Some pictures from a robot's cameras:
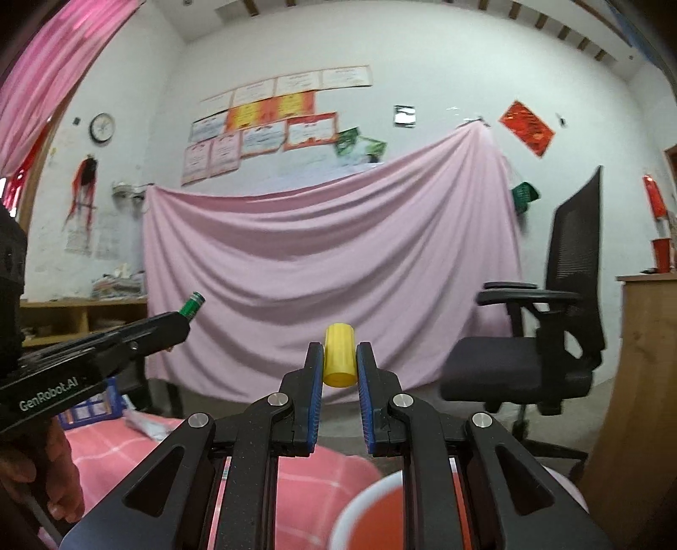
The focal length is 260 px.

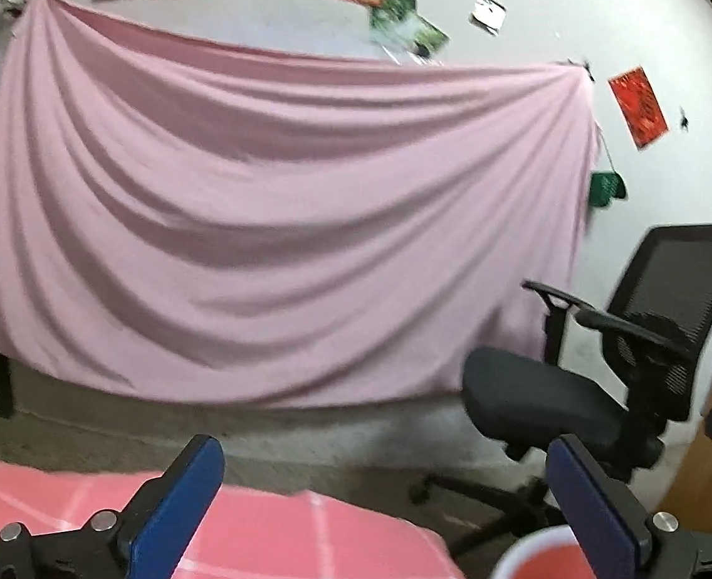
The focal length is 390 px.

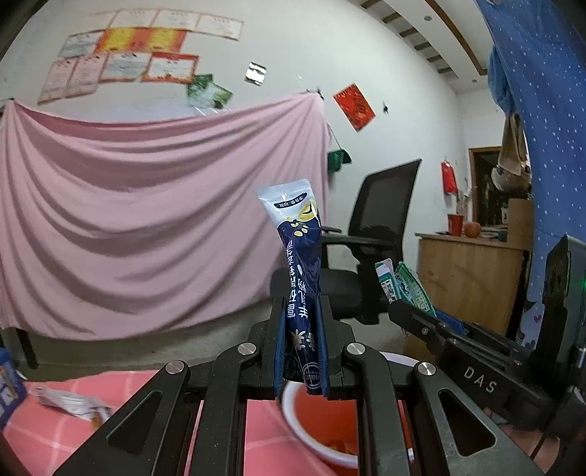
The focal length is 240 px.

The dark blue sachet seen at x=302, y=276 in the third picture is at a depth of 12.2 centimeters.
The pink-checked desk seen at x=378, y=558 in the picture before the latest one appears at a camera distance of 25.0 centimeters.
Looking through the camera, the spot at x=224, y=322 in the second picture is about 92.3 centimeters away.
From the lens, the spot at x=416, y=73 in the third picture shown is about 204.4 centimeters away.
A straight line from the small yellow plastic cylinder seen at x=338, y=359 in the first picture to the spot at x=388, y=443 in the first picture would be 5.0 centimeters long.
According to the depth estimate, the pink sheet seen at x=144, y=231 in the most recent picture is 84.4 centimeters from the camera.
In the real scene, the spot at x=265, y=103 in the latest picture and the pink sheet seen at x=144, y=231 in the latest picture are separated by 88.8 centimeters, point to point.
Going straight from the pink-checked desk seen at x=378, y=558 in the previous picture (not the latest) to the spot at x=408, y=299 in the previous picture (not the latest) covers 80.3 centimeters.
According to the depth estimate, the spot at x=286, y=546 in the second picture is 24.5 centimeters from the camera.
